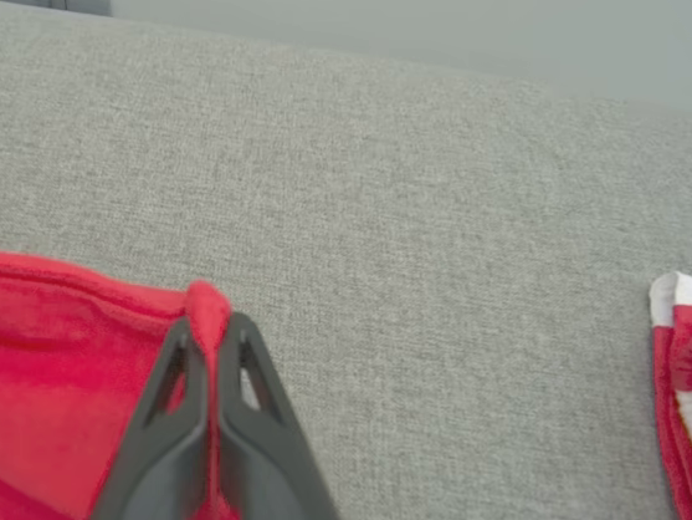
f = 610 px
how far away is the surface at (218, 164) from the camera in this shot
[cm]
I'd say 21.6 cm.
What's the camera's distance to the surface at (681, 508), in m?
Depth: 0.178 m.
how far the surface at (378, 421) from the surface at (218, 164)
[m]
I'd say 0.104 m.
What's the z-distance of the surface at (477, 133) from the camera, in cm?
Somewhere near 27.5 cm.
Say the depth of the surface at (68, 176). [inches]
Maybe 7.5 in.
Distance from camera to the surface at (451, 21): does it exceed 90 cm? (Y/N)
N
